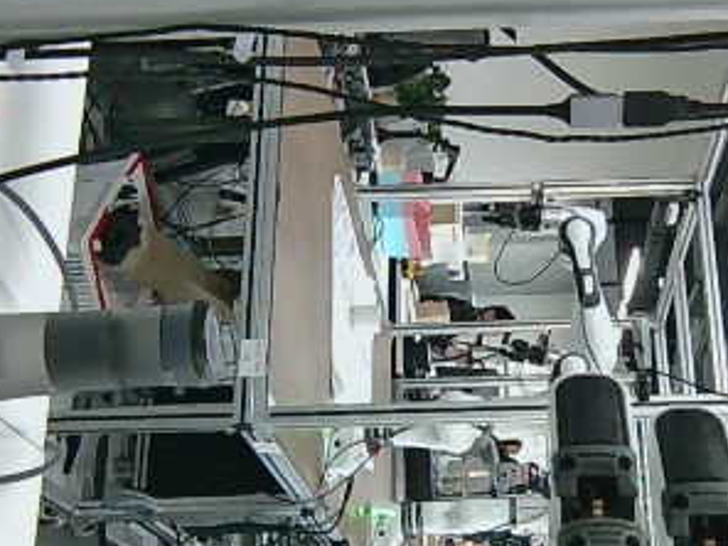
**Question:** depth of the surface at column 89, row 38
**Answer:** approximately 0.54 m

**Question:** I want to know how far the surface at column 586, row 434 is from the camera.
**Answer:** approximately 0.26 m

**Question:** What depth would a depth sensor at the camera report for the surface at column 1, row 308?
**Answer:** approximately 1.08 m

**Question:** Nearer to camera: the surface at column 252, row 13, or the surface at column 1, row 306?
**Answer:** the surface at column 252, row 13

**Question:** Tell me how far into the scene the surface at column 23, row 323 sits, measured from the camera.
**Answer:** approximately 0.97 m

**Question:** i need the depth for the surface at column 20, row 141
**Answer:** approximately 1.11 m

